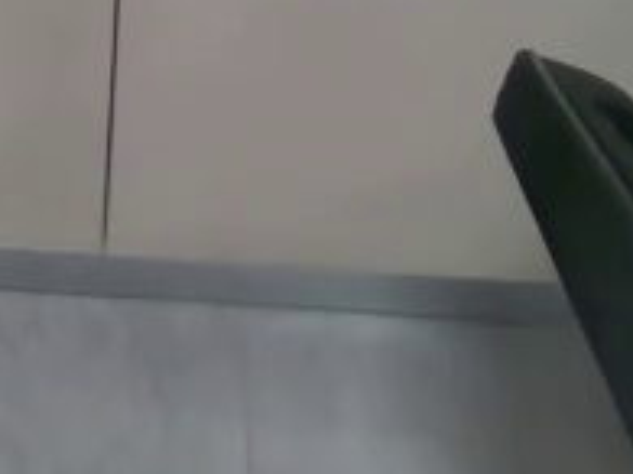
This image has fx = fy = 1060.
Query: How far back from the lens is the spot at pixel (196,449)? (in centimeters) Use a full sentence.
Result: Measured from the camera, the spot at pixel (196,449) is 88.2 centimeters away.
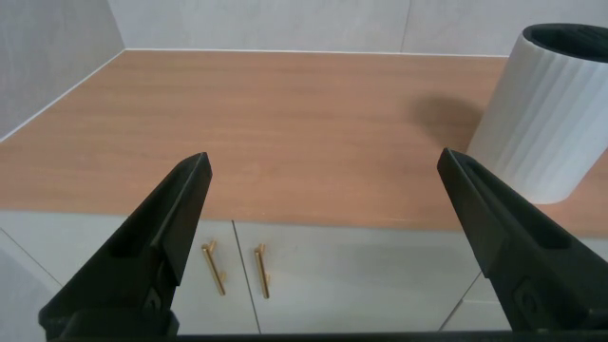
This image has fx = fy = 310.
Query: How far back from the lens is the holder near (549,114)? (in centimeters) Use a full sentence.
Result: Measured from the camera, the holder near (549,114) is 36.1 centimeters away.
